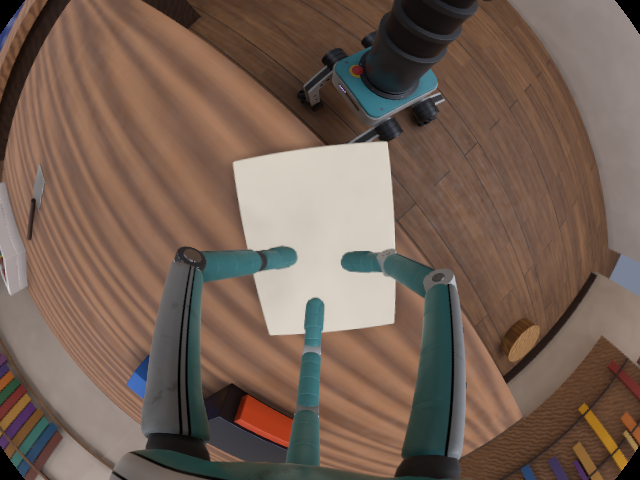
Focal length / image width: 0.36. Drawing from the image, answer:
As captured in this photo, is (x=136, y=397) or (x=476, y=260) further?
(x=476, y=260)

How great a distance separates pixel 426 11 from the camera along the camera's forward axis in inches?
8.18

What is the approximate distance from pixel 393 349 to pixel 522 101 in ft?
5.45

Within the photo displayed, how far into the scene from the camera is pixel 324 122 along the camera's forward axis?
0.96m

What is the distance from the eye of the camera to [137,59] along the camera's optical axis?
0.548 feet

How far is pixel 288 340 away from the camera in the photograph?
0.27m

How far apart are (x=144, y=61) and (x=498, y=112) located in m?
1.53

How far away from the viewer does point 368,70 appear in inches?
20.34

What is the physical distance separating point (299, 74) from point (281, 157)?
997 mm

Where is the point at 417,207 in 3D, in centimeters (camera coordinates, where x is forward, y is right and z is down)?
(105.9, 48.3, -16.1)

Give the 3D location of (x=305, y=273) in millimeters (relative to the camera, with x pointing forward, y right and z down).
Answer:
(231, -15, 34)

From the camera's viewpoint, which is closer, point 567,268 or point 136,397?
point 136,397

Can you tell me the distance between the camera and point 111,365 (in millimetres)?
321

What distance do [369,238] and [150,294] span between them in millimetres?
300

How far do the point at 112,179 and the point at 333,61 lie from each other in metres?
0.72

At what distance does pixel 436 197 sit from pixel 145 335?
1221 millimetres

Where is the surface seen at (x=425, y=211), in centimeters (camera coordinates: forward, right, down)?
(106.3, 53.0, -14.3)

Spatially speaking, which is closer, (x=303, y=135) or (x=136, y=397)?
(x=303, y=135)

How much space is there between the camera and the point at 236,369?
0.28m

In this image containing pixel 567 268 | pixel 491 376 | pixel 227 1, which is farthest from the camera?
pixel 567 268

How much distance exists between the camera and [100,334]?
29.4 cm

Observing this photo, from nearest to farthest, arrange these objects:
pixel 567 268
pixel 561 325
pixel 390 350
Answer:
pixel 390 350, pixel 567 268, pixel 561 325

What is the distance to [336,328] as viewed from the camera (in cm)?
24.9
